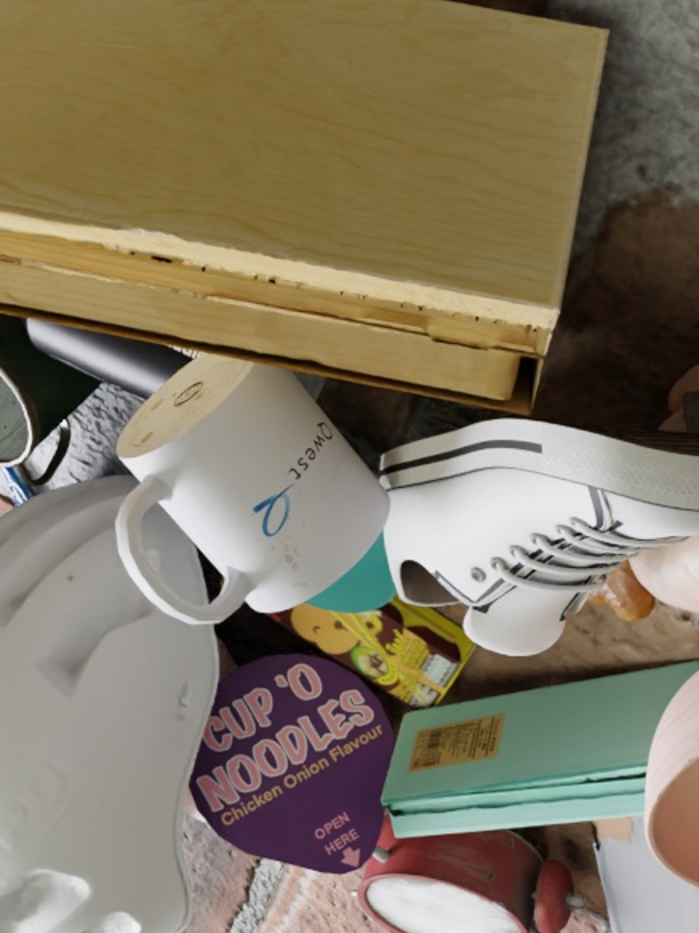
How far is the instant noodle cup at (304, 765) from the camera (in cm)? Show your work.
Opposite edges: (300, 654), (300, 868)
Real size ≈ 13.1 cm
Size in the image = 868 − 654 = 214 px
Focal length ≈ 1470 px
Depth = focal length × real size / size in the image = 1470 × 13.1 / 214 = 90.0 cm
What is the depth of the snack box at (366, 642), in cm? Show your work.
Opposite edges: (233, 618), (458, 678)
Real size ≈ 13.6 cm
Size in the image = √((458 − 233)² + (678 − 618)²) = 233 px
Depth = focal length × real size / size in the image = 1470 × 13.6 / 233 = 85.8 cm
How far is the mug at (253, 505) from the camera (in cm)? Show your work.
Opposite edges: (119, 505), (389, 505)
Real size ≈ 12.1 cm
Size in the image = 389 − 119 = 270 px
Depth = focal length × real size / size in the image = 1470 × 12.1 / 270 = 65.9 cm
